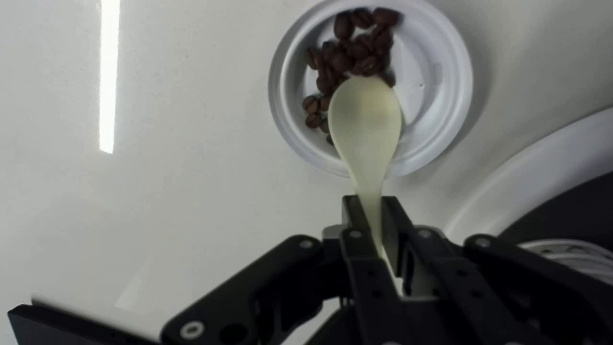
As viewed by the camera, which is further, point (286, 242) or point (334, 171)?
point (334, 171)

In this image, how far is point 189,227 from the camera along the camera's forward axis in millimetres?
272

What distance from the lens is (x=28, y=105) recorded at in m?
0.22

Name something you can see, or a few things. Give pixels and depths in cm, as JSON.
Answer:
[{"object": "small white lid", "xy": [456, 88], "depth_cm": 17.1}]

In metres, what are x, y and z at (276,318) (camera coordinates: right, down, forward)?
(-0.010, 0.042, 0.103)

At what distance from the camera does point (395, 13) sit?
157 mm

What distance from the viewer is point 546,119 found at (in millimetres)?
176

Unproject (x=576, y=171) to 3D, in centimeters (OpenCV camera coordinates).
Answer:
(12.4, -0.2, 16.4)

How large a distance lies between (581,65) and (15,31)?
0.942 feet

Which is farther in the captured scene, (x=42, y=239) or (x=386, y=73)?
(x=42, y=239)

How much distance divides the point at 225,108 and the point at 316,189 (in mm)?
76

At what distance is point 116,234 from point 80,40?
16.3 centimetres

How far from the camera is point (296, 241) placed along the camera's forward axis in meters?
0.12

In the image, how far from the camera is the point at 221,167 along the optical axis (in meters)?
0.23

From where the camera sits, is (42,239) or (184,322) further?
(42,239)

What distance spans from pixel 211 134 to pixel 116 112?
0.06 meters

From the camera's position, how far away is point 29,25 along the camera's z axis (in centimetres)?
18.9

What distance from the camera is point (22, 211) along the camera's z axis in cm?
29.2
